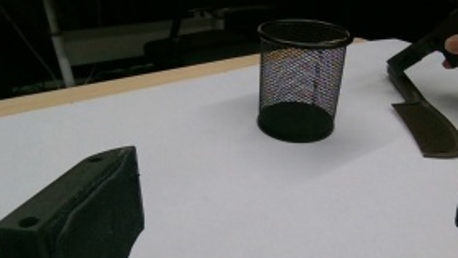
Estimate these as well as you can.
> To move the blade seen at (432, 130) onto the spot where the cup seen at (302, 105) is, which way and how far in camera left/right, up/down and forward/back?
left by 0.144 metres; up by 0.019 metres; back by 0.048 metres
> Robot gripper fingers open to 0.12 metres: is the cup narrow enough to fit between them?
yep
